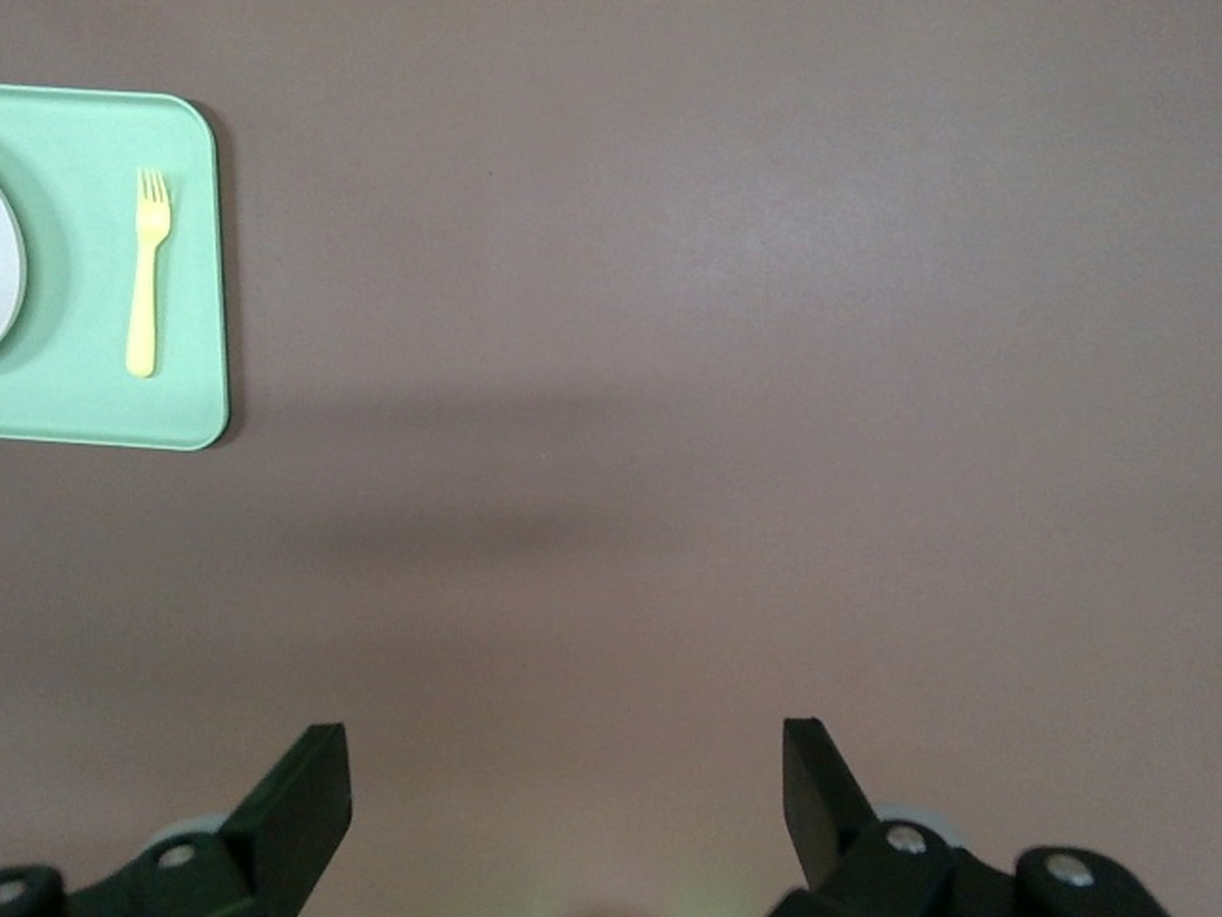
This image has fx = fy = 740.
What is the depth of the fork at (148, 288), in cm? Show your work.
Physical span: about 15.8 cm
Edge pixels: (142, 377), (156, 171)
Span in the image = sqrt((156 - 142)^2 + (377 - 171)^2) = 206 px
Depth = focal length * physical span / span in the image = 740 * 15.8 / 206 = 56.8 cm
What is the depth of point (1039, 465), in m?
0.568
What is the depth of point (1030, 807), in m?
0.630
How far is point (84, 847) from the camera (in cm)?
69.3
